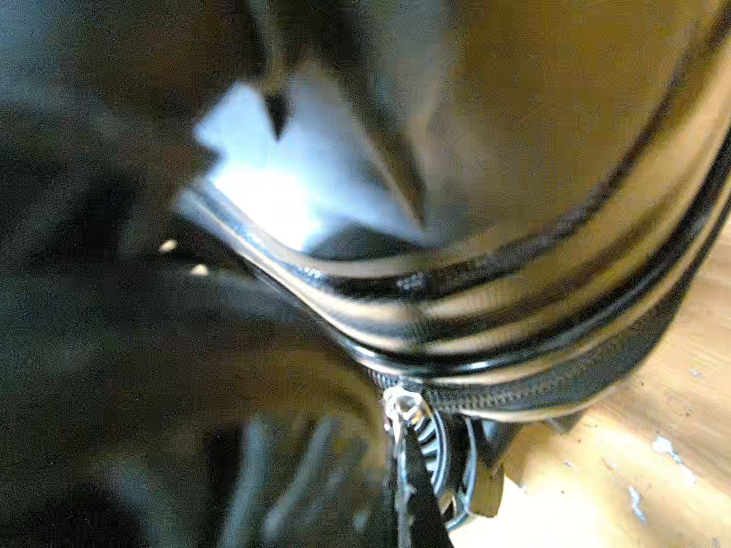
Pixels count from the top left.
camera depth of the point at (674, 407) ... 127 mm
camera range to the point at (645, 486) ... 121 mm
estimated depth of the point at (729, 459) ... 112 mm
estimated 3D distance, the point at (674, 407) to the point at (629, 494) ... 41 mm
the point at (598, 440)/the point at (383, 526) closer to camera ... the point at (383, 526)
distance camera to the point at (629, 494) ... 122 mm
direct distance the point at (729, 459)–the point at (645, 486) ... 31 mm
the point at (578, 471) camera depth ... 134 mm
